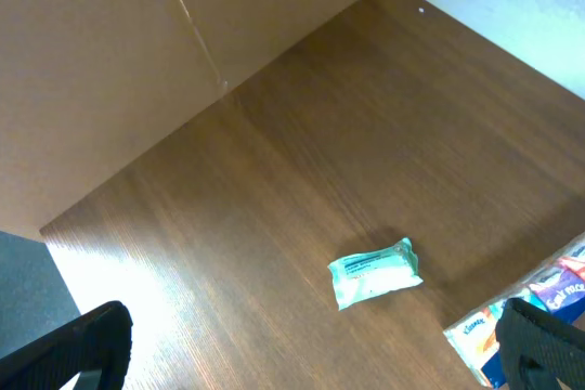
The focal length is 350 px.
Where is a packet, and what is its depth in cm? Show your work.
Location: (372, 274)
Endpoints: (334, 286), (417, 258)
Size in pixels = sqrt((417 - 334)^2 + (286 - 258)^2) = 88 px
Real size: about 11.5 cm
Distance from the camera = focal length * real size / size in pixels = 350 * 11.5 / 88 = 45.7 cm
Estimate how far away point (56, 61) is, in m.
0.423
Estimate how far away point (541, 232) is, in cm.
49.0
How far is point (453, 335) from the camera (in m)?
0.409
